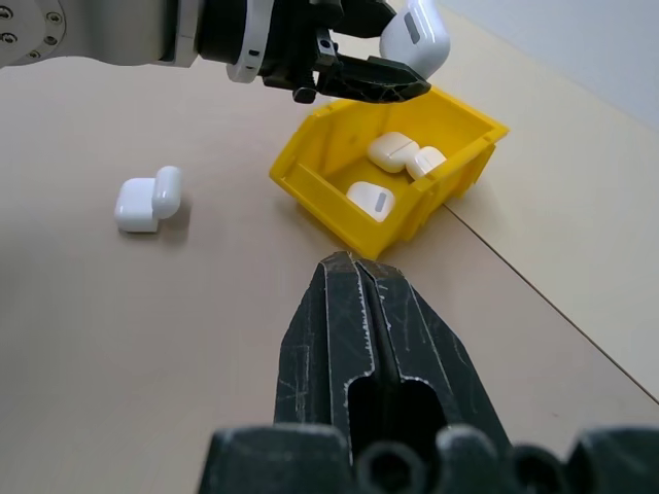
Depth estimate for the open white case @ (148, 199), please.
30.8 cm.
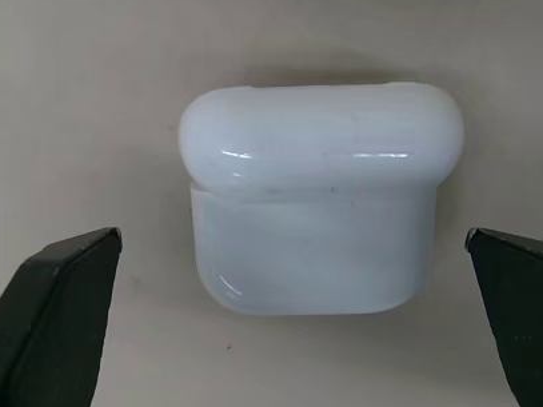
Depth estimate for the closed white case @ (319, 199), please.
9.5 cm.
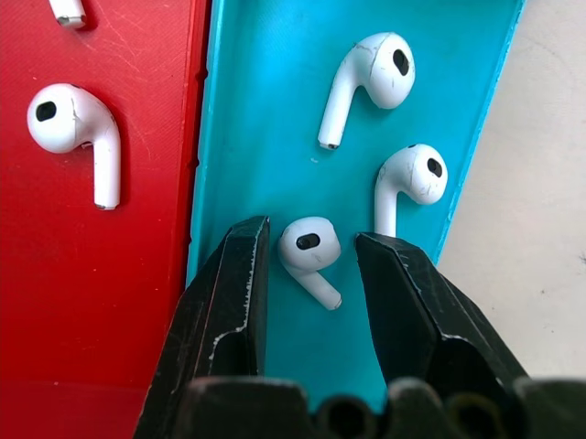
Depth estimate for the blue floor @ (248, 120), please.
9.3 cm.
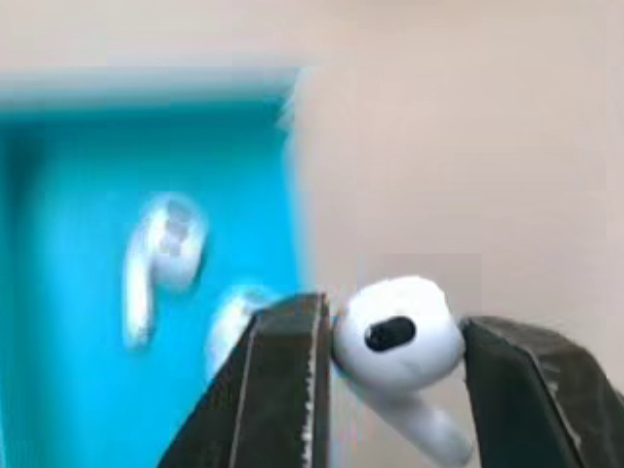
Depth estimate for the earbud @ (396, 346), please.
9.7 cm.
